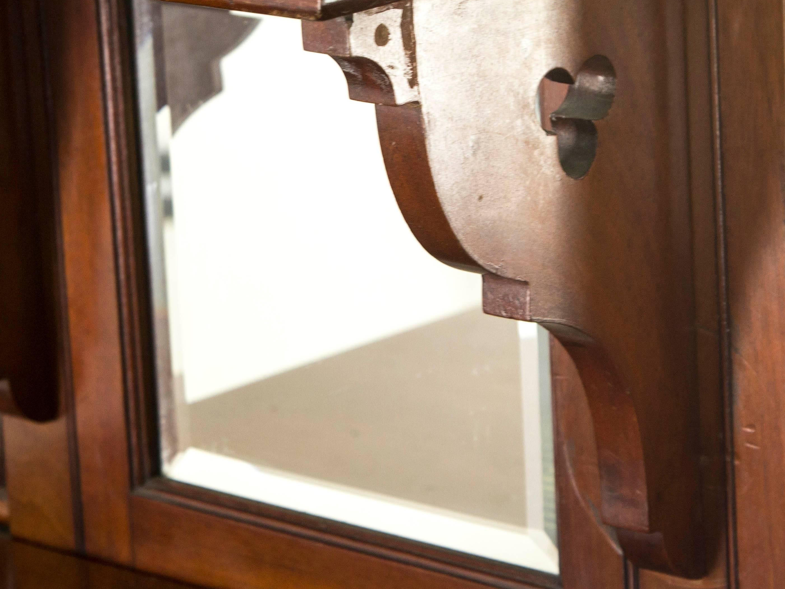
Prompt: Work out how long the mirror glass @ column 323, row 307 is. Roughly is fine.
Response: Approximately 31 centimeters.

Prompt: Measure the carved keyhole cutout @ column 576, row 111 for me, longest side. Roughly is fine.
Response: Approximately 5 centimeters.

